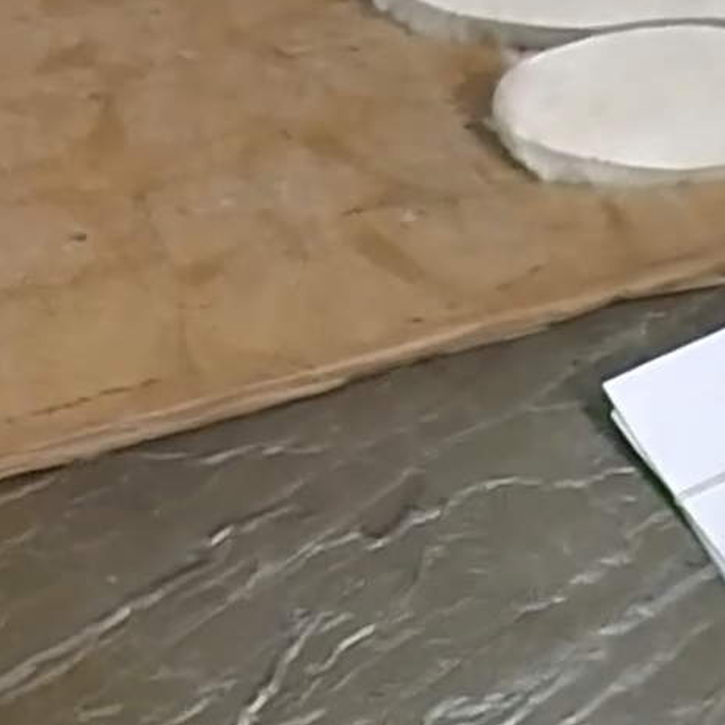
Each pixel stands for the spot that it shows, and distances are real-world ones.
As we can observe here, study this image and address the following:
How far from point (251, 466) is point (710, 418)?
0.577ft

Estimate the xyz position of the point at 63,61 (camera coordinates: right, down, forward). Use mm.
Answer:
(-149, -149, 511)

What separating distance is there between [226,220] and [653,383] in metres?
0.191

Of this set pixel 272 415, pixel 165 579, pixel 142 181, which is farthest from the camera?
pixel 142 181

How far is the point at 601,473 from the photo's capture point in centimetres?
40.5

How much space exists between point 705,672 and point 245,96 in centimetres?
32.6

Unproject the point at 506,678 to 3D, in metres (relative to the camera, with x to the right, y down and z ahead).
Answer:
(0.048, 0.107, 0.350)

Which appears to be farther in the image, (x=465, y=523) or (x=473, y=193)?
(x=473, y=193)

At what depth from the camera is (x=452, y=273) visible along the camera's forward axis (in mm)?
448

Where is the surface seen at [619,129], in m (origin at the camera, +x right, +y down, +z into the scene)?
(0.114, -0.105, 0.491)

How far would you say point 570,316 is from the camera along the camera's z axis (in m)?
0.445

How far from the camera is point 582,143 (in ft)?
1.581

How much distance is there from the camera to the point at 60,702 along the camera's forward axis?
13.03 inches

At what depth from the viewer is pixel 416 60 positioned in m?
0.529

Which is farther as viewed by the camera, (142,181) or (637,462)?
(142,181)

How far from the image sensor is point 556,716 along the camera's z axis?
0.343 metres

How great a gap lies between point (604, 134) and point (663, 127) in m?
0.029

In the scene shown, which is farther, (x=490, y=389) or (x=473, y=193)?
(x=473, y=193)

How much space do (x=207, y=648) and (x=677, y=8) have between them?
0.395 metres

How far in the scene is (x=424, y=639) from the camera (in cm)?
35.7

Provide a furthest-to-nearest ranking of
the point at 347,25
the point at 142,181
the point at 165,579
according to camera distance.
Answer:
the point at 347,25, the point at 142,181, the point at 165,579

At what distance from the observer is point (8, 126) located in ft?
1.576
